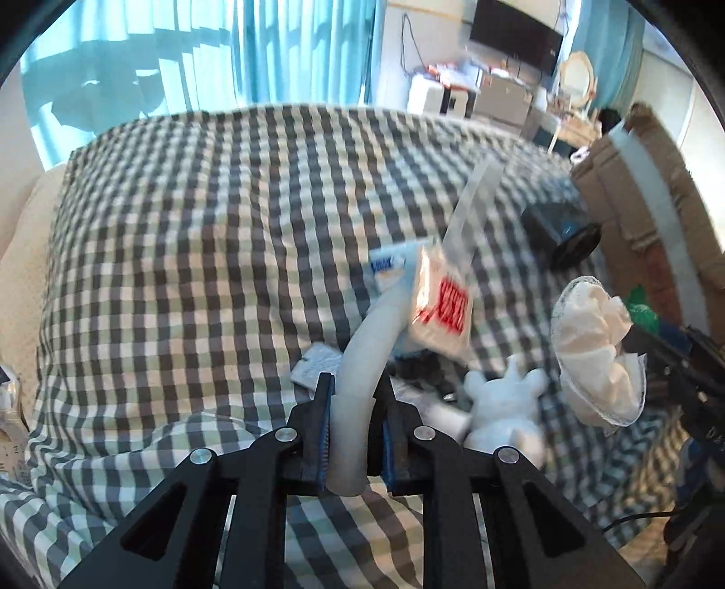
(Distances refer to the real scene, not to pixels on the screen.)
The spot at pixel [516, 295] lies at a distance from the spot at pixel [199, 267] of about 27 cm.
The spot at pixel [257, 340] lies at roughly 21 cm from the camera.
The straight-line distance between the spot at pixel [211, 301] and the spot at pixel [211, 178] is 13 cm.
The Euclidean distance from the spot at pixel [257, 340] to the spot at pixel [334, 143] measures 22 cm.
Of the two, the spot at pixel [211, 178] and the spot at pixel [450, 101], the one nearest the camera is the spot at pixel [211, 178].
